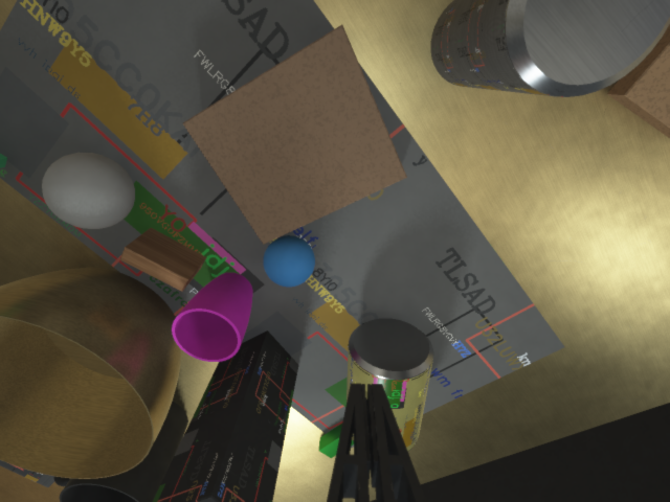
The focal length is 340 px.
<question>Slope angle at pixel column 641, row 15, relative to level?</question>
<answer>0°</answer>
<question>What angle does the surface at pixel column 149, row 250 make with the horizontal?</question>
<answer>90°</answer>
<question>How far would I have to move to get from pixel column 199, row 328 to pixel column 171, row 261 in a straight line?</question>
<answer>63 millimetres</answer>
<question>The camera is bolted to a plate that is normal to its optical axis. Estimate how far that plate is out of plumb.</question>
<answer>62°</answer>
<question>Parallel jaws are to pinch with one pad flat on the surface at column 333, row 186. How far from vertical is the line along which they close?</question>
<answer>0°</answer>
